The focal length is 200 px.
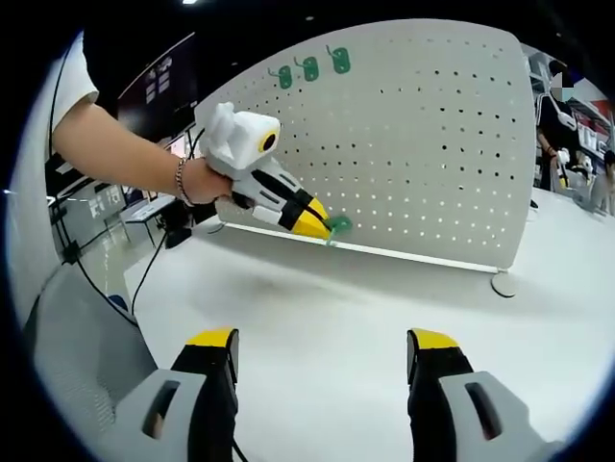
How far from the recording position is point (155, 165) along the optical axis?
0.614 feet

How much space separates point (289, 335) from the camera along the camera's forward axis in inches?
8.56

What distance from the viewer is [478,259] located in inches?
9.63

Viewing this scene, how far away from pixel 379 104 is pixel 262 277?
0.32 meters

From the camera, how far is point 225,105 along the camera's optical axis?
0.550 ft

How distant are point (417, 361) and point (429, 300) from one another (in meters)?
0.19

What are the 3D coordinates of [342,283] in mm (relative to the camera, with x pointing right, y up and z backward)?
(34, -68, -289)

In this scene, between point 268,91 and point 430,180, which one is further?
point 268,91

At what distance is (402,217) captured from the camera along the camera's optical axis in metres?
0.29

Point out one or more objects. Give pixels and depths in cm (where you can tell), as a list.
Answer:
- pegboard [423, 144]: 22.2 cm
- cable [145, 274]
- white table [327, 319]: 23.5 cm

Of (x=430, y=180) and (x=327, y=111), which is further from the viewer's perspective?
(x=327, y=111)

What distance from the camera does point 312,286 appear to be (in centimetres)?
29.3

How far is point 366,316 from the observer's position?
0.752 feet

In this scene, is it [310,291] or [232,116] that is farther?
[310,291]

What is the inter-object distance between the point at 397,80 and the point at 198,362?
0.33 metres

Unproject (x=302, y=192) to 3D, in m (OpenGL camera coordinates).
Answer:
(-0.022, 0.057, -0.258)

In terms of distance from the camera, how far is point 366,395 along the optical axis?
5.53 inches

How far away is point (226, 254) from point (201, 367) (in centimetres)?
38.2
